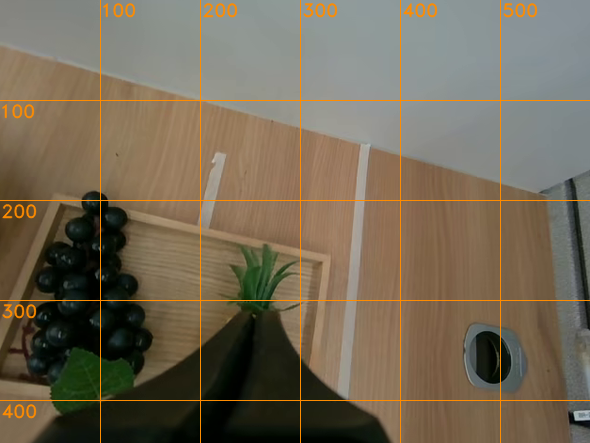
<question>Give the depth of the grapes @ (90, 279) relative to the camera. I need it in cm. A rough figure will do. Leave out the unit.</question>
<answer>29</answer>
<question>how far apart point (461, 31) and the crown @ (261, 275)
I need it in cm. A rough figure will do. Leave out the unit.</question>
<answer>25</answer>
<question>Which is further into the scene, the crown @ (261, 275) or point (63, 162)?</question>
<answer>point (63, 162)</answer>
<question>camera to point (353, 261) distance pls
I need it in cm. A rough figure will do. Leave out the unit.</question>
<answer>40</answer>
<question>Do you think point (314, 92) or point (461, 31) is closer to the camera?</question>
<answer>point (461, 31)</answer>
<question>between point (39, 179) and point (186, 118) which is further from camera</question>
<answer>point (186, 118)</answer>
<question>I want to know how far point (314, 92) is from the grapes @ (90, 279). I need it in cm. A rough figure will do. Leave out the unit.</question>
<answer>27</answer>
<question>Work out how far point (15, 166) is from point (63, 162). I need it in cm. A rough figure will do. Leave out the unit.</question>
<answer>4</answer>
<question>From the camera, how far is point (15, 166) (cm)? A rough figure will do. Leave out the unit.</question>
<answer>35</answer>
